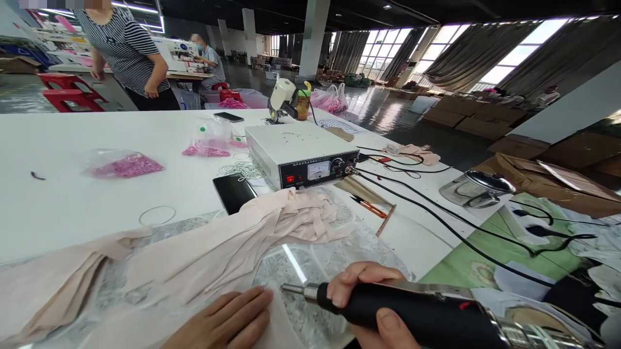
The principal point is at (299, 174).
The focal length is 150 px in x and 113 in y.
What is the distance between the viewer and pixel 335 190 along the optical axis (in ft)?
1.427

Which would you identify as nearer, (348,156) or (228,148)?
(348,156)

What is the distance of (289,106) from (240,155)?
37.0 centimetres

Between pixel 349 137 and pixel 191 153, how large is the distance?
70.1cm

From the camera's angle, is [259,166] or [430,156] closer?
[259,166]

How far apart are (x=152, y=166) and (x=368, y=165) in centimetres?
70.4

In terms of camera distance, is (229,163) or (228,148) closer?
(229,163)

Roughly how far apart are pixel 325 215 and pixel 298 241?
0.096 meters

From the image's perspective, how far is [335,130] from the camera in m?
0.835

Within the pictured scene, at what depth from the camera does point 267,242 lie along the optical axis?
10.74 inches

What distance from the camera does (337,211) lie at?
368 millimetres

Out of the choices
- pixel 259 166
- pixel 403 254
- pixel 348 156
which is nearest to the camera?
pixel 403 254

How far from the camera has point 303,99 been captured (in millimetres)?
834

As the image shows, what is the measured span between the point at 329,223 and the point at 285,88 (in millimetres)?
693

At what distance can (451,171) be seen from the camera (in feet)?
2.100

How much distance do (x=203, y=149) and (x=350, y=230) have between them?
528mm

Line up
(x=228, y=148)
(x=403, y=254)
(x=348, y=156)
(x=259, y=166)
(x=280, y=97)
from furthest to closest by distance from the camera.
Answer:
(x=280, y=97), (x=228, y=148), (x=259, y=166), (x=348, y=156), (x=403, y=254)

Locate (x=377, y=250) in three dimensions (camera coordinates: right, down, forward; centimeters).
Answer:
(15.6, 20.2, 30.5)

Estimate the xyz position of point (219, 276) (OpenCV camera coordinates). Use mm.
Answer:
(-122, 206, 233)

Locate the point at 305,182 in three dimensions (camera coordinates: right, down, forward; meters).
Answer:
(0.016, 0.027, 0.402)

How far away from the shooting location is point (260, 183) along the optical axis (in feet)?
1.413

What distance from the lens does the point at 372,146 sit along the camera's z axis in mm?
736

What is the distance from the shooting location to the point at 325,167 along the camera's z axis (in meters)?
0.401
